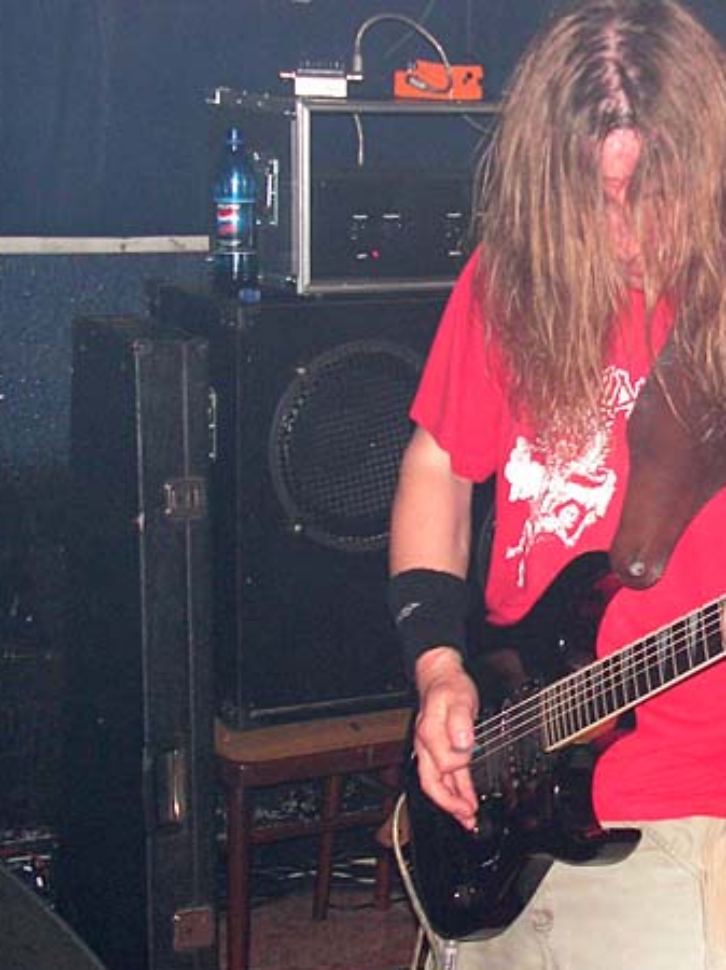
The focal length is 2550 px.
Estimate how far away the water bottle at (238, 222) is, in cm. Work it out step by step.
Edge pixels: (237, 128), (233, 296)
True size ≈ 23.2 cm
Apparent size = √((237 − 233)² + (296 − 128)²) = 168 px
Depth = focal length × true size / apparent size = 2550 × 23.2 / 168 = 352.1 cm
